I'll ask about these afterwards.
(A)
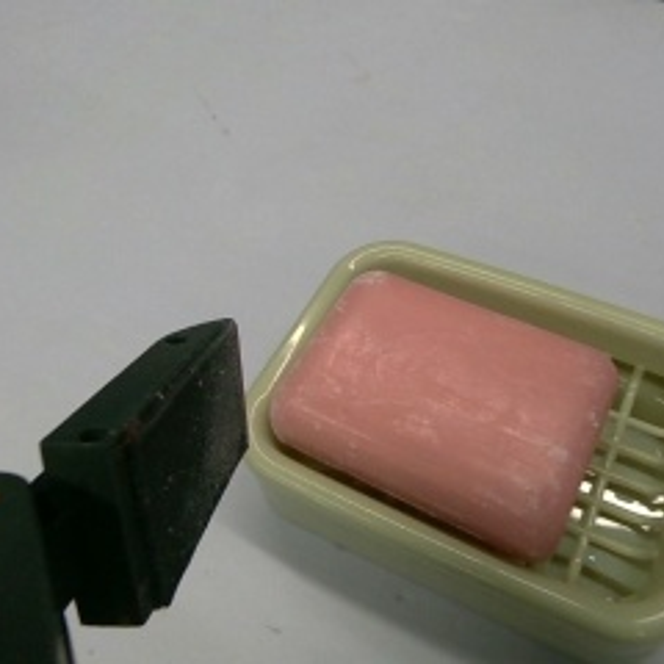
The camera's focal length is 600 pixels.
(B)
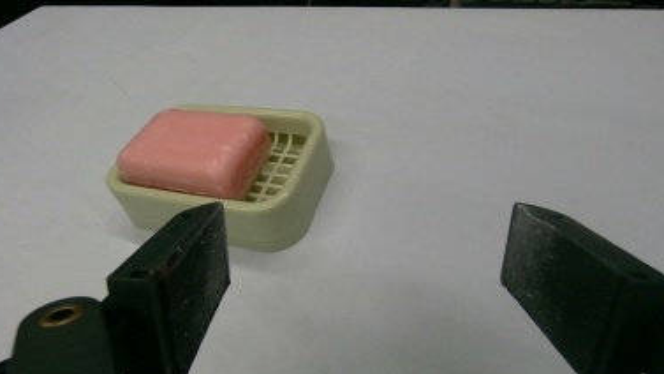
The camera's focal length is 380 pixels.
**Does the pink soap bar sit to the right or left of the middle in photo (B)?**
left

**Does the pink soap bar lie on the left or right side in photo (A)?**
right

